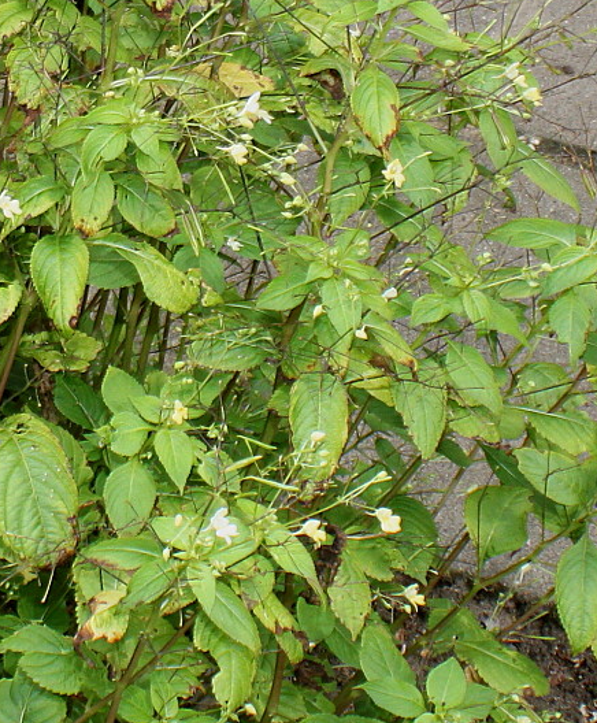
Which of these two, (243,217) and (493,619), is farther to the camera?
(493,619)

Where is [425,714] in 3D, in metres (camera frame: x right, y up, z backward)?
(0.16, -0.44, -1.66)

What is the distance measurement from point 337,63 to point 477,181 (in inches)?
20.9

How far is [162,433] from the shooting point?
160cm

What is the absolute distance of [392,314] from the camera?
5.54 ft

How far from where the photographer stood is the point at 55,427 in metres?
1.86

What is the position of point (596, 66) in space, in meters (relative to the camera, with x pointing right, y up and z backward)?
(0.87, 0.86, -3.71)

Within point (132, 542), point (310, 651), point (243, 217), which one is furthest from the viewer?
point (310, 651)

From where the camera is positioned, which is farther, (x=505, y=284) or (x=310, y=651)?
(x=310, y=651)

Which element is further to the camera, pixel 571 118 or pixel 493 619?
pixel 571 118

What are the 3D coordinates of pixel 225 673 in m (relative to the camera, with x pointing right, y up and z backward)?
(-0.09, -0.37, -1.57)

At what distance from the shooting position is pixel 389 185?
178cm

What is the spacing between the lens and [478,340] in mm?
3058

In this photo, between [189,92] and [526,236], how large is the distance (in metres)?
0.51

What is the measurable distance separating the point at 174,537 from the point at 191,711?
403 mm

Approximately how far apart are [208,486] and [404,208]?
0.51 m

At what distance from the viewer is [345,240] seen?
162 cm

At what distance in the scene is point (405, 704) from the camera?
1.68 metres

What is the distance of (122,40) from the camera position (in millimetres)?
1945

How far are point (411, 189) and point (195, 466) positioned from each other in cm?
47

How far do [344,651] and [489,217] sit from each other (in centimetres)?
142

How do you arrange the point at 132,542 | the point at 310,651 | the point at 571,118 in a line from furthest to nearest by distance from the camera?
the point at 571,118
the point at 310,651
the point at 132,542

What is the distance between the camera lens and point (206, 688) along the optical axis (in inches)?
78.9
